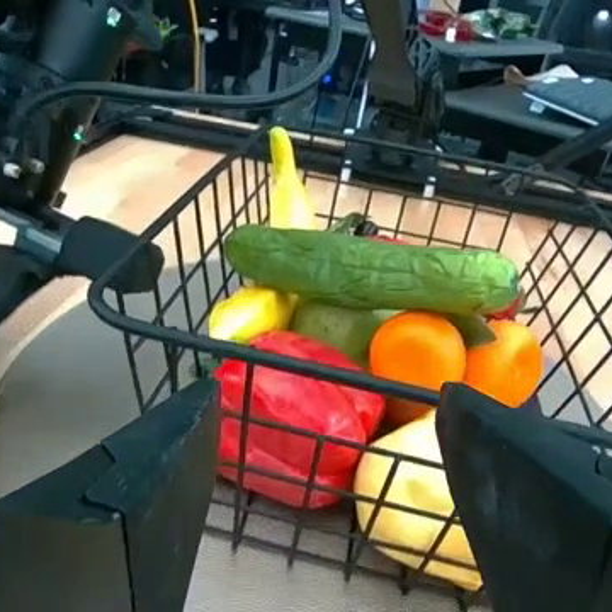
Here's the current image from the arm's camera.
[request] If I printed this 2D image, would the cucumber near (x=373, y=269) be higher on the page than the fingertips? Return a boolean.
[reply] True
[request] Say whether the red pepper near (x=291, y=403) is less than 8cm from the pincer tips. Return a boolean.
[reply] False
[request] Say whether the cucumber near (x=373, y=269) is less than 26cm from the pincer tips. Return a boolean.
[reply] True
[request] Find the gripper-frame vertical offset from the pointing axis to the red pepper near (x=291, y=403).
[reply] Down by 6.2cm
